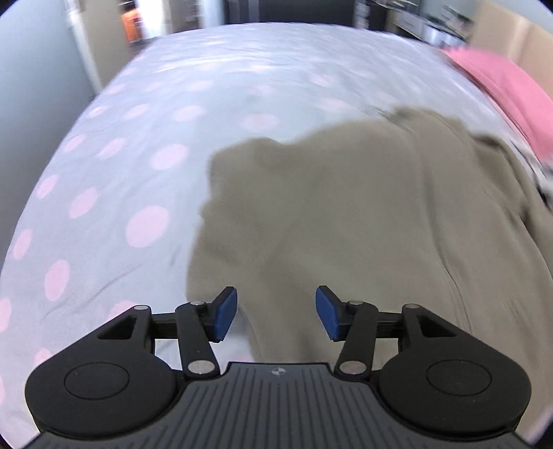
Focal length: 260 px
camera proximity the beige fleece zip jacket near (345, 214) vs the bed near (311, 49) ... The beige fleece zip jacket.
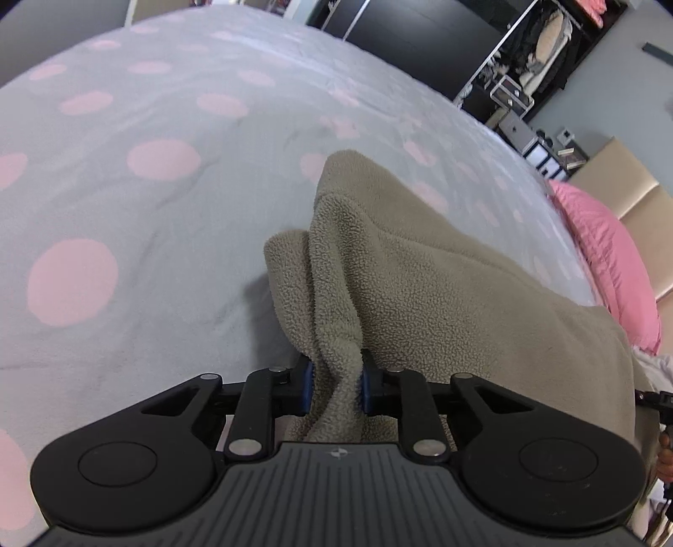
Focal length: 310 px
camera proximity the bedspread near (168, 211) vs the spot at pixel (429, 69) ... The bedspread near (168, 211).
